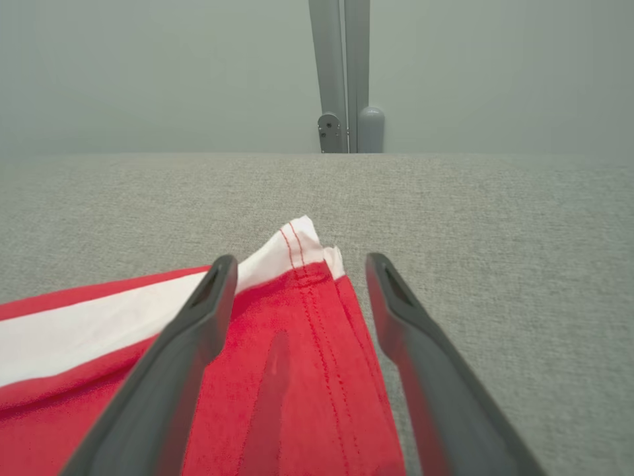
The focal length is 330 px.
- Compare the depth of pixel (494,375) and pixel (450,26); which is closer to the camera? Return JSON.
- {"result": "pixel (494,375)"}
- I'm wondering how far pixel (32,422) is from pixel (494,375). (in metres) Return JSON.
- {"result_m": 0.200}
- Judge whether pixel (569,127) lies more than 0.36 metres away from the camera. Return JSON.
- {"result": true}
